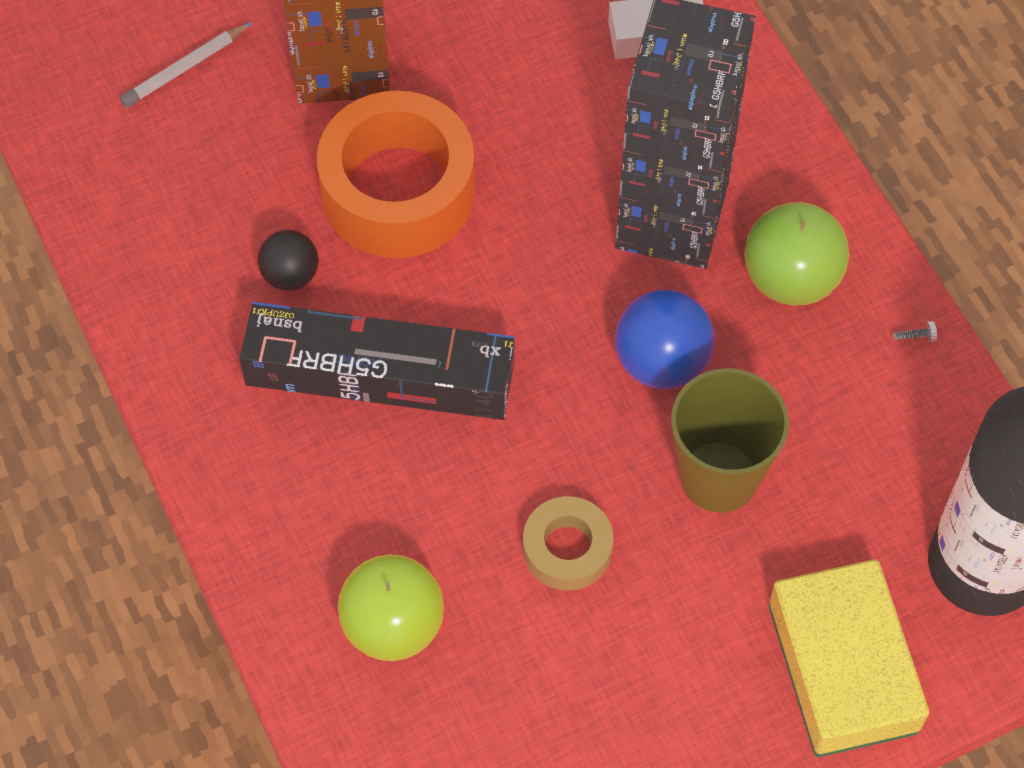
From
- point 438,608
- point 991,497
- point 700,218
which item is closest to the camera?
point 991,497

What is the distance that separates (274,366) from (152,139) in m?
0.23

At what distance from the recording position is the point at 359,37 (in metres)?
1.58

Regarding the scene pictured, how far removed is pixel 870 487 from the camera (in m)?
1.51

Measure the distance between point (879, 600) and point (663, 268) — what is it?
30.0 centimetres

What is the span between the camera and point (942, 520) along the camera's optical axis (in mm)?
1435

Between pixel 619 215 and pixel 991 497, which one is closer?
pixel 991 497

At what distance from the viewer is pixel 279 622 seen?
1463 millimetres

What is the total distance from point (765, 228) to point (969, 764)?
813 millimetres

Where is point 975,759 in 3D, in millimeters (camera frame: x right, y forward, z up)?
(446, 2140, -361)

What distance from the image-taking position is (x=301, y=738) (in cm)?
142.7

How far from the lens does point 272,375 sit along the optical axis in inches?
59.88

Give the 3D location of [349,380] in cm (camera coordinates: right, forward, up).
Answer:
(-11.0, 151.0, 0.2)

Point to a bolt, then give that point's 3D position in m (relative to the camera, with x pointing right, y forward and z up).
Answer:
(918, 333), at (0.283, 1.550, 0.035)

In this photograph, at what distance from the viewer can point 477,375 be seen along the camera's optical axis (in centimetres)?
149.9

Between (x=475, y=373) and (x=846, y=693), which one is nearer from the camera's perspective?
(x=846, y=693)

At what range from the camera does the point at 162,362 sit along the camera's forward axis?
5.087ft

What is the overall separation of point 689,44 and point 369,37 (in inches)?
10.51
